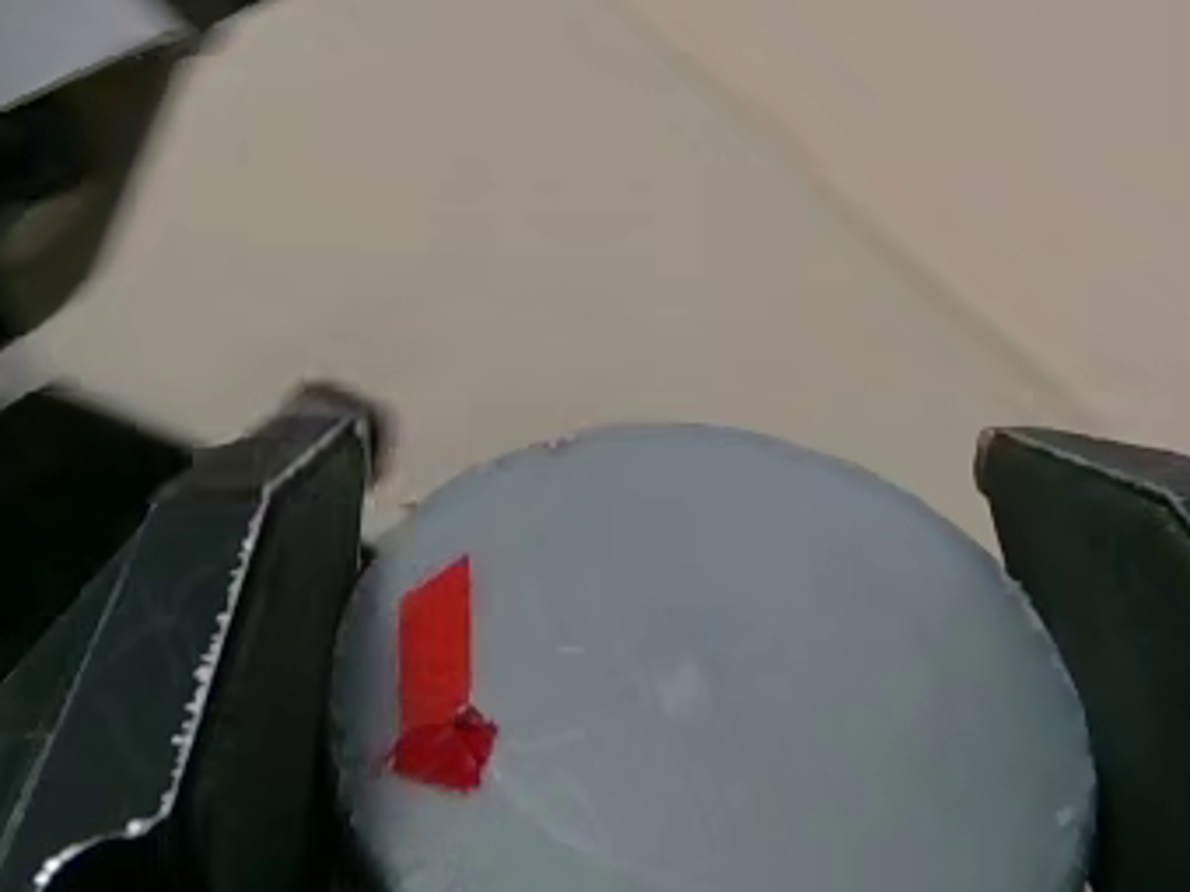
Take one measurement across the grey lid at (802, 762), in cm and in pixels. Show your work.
Real size ≈ 4.4 cm
Edge pixels: (341, 647), (1085, 833)
Size in pixels = sqrt((1085 - 341)^2 + (833 - 647)^2) = 767 px
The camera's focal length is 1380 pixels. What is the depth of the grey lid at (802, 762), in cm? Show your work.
Distance from the camera = focal length * real size / size in pixels = 1380 * 4.4 / 767 = 7.9 cm
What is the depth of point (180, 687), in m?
0.064
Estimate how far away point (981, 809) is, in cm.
7.6
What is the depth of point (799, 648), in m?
0.082
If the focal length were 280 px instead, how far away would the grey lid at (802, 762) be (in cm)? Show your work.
Distance from the camera = focal length * real size / size in pixels = 280 * 4.4 / 767 = 1.6 cm
